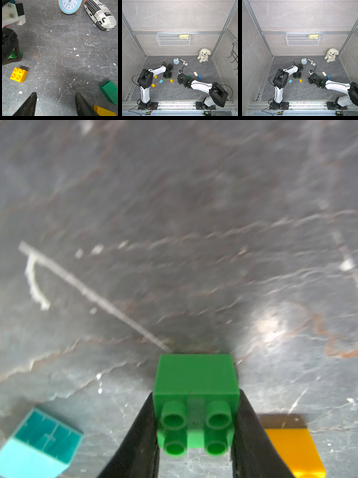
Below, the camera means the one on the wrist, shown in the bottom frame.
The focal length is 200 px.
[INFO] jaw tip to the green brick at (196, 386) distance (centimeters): 2.7
